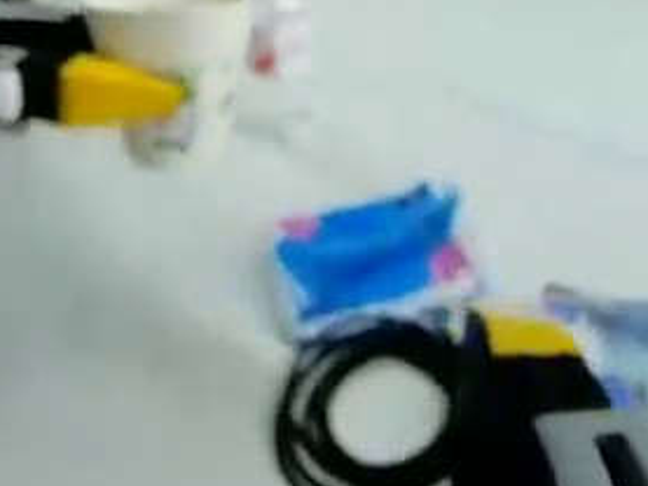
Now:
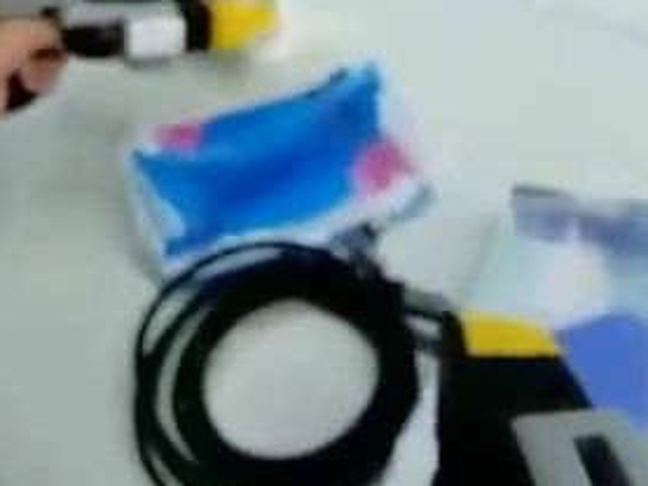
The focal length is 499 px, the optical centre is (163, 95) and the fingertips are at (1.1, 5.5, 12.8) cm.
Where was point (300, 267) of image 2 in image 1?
[393, 334]
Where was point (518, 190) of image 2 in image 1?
[548, 288]
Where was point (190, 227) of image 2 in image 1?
[312, 299]
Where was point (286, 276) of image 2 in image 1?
[384, 340]
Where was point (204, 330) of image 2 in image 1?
[328, 376]
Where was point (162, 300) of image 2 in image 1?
[300, 354]
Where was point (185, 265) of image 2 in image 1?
[312, 328]
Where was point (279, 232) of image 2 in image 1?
[378, 308]
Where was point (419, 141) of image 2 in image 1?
[477, 246]
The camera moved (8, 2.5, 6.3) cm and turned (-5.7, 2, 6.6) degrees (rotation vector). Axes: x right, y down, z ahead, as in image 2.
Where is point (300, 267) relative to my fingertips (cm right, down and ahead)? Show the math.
Match in image 1: (393, 334)
Lens distortion: too large to triangulate
Depth by eye ≈ 18.8 cm
Right of the camera ≈ 5.5 cm
Down from the camera ≈ 7.0 cm
From the fingertips = (right, down, depth) - fingertips = (5.5, 7.0, 18.8) - (1.1, 5.5, 12.8) = (4.4, 1.5, 6.0) cm
Between the fingers? no
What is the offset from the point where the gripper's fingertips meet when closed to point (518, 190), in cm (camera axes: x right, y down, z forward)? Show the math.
Match in image 1: (548, 288)
Lens distortion: too large to triangulate
Depth by eye ≈ 17.3 cm
Right of the camera ≈ 15.3 cm
Down from the camera ≈ 4.1 cm
From the fingertips = (right, down, depth) - fingertips = (15.3, 4.1, 17.3) - (1.1, 5.5, 12.8) = (14.2, -1.4, 4.5) cm
Between the fingers? no
